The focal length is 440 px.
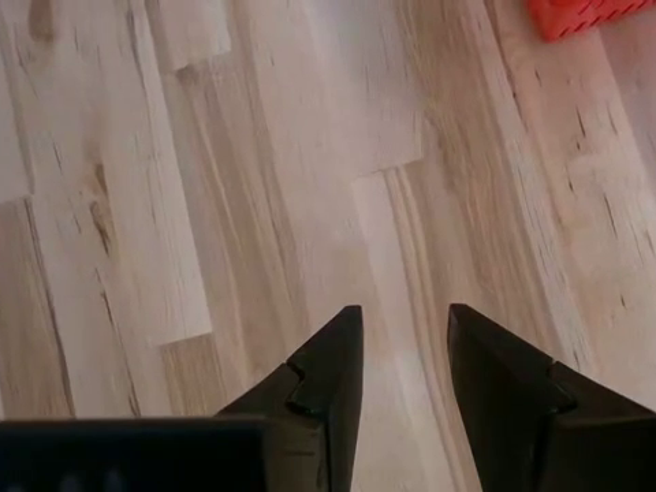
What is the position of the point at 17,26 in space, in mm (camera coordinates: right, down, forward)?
(-184, -131, 282)

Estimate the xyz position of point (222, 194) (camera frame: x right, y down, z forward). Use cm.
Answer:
(-5.5, -2.7, 24.2)

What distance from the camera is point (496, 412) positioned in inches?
2.84

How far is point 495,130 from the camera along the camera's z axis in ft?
0.686

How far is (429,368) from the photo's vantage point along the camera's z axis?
20.8 centimetres

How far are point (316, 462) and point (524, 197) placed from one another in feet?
0.599

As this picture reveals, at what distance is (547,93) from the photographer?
204 millimetres

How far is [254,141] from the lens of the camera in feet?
0.786

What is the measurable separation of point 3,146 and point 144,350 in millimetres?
150

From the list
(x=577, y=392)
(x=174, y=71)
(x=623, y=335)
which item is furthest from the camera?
(x=174, y=71)

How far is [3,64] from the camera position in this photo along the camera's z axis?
28.2 centimetres

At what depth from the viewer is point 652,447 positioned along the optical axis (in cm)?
3.7

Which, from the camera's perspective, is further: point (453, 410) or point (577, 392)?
point (453, 410)

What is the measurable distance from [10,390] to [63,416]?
37 mm

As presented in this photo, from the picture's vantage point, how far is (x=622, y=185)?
7.60 inches

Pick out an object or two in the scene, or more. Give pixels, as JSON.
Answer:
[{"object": "red basket", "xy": [593, 14]}]

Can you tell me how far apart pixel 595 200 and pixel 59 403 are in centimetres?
29.8

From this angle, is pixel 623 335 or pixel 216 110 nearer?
pixel 623 335
